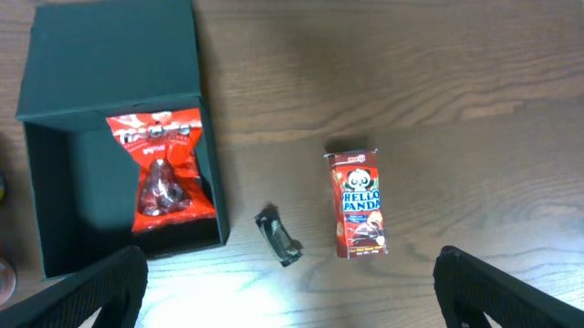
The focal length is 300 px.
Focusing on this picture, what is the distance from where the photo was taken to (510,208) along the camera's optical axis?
0.48 metres

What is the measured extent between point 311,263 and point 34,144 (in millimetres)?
377

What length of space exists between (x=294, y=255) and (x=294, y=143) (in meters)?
0.16

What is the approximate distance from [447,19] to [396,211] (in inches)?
12.96

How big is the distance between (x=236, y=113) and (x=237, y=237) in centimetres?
17.9

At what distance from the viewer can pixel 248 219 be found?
1.393 ft

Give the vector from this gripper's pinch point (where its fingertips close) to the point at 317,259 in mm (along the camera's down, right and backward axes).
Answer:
(107, 41, -339)

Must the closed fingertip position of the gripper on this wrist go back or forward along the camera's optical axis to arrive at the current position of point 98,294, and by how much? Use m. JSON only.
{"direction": "back", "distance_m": 0.023}

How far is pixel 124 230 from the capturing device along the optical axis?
1.308 ft

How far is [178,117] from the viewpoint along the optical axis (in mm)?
369

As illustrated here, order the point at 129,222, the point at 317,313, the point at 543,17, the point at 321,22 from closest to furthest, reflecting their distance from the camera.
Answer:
1. the point at 129,222
2. the point at 317,313
3. the point at 321,22
4. the point at 543,17

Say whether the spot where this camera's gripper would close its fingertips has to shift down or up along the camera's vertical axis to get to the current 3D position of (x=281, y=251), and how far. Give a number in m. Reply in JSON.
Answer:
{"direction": "down", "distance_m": 0.090}

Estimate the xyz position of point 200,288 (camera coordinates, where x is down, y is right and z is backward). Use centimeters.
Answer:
(17.6, -12.4, -41.1)

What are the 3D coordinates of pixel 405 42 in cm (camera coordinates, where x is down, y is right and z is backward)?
(-19.3, 18.7, -47.4)

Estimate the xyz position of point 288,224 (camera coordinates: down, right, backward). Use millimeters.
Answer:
(90, -1, -431)

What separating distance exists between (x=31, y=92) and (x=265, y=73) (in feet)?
0.94

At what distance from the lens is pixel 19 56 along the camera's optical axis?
1.315 feet

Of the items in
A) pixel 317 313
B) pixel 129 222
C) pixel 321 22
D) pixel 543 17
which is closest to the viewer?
pixel 129 222

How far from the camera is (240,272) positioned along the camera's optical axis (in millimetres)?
419

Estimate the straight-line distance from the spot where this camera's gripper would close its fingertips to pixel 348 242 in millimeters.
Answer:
317

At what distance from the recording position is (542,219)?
1.587 feet

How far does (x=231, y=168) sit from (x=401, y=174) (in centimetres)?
26.0

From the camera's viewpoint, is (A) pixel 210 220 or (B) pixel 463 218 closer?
(A) pixel 210 220

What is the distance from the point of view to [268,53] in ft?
1.46

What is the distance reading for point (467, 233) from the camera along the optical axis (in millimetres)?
465

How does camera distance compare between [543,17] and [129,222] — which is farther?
[543,17]

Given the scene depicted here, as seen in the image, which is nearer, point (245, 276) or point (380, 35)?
point (245, 276)
